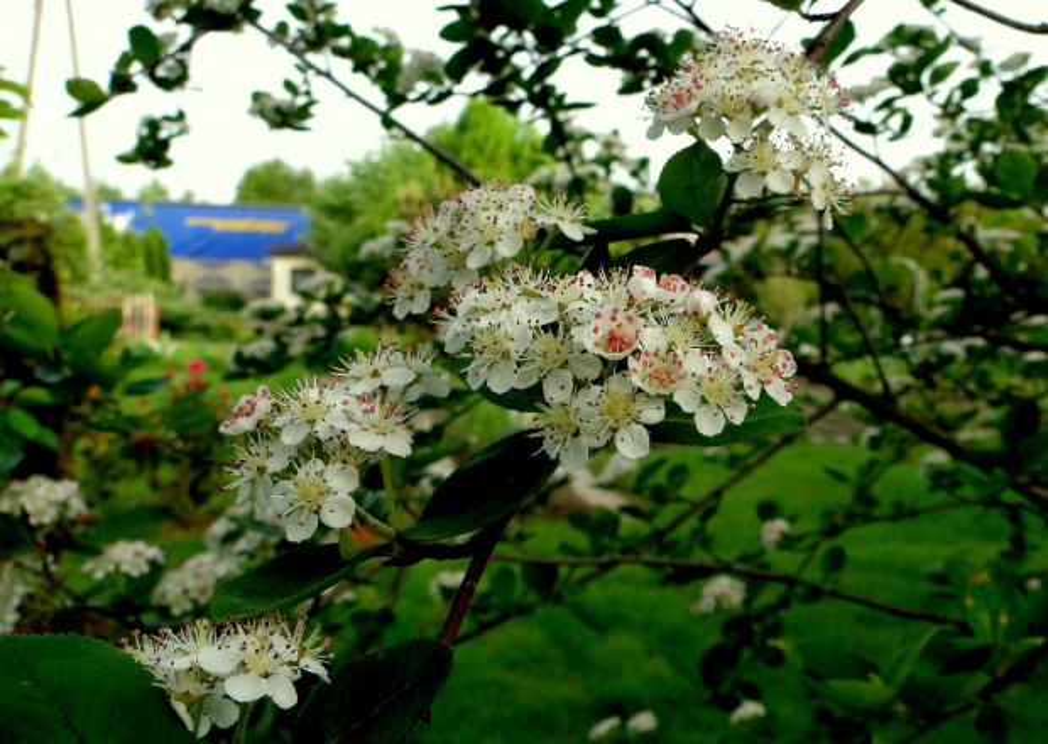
Figure out the length of the cluster of white blossoms at (x=616, y=355). (Unit: meters) A rough figure will do. Number only.
0.06

What distance is the green leaf at (x=286, y=580) from the camera at? (Unit: meters) A rough figure will do. Number only.
0.23

